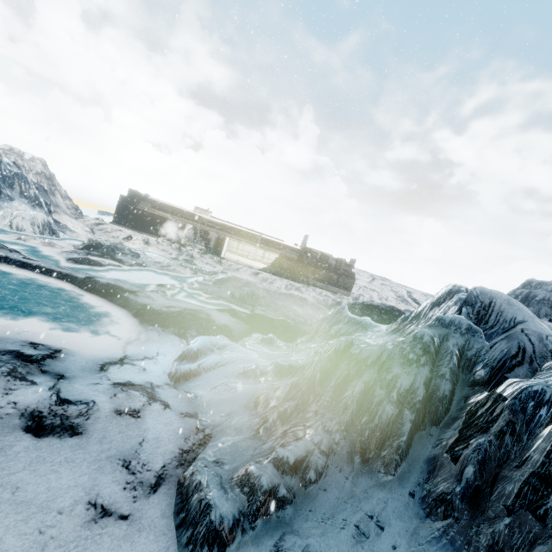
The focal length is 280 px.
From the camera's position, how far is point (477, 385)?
479 centimetres

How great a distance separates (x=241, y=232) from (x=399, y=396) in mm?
35272

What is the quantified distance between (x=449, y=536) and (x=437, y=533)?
5.1 inches

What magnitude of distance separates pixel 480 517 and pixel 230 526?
10.4 ft

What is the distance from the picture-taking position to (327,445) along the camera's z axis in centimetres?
452

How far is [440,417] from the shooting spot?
4531mm

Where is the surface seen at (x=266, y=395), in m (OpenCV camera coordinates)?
(-0.24, 2.86, 6.61)

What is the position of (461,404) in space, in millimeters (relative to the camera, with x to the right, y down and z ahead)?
(3120, 2164, 4633)

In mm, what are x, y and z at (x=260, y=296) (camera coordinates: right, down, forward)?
(-1164, 1479, 20141)

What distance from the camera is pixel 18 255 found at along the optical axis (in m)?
13.8

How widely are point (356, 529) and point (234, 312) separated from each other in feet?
39.1

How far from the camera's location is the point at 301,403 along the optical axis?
5.58 m

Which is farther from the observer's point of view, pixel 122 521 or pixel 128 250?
pixel 128 250

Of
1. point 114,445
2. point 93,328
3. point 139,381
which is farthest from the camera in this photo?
point 93,328

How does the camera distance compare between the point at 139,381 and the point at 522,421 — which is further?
the point at 139,381

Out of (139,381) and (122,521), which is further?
(139,381)

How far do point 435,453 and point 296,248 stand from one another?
36.1m

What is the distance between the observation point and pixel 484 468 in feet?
11.8

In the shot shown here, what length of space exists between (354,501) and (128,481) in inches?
143

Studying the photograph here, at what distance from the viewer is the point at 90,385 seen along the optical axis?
636 centimetres

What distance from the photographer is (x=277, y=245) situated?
38812mm

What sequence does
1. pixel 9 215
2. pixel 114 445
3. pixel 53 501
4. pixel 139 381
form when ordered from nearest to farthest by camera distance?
pixel 53 501, pixel 114 445, pixel 139 381, pixel 9 215

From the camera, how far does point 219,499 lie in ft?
13.0
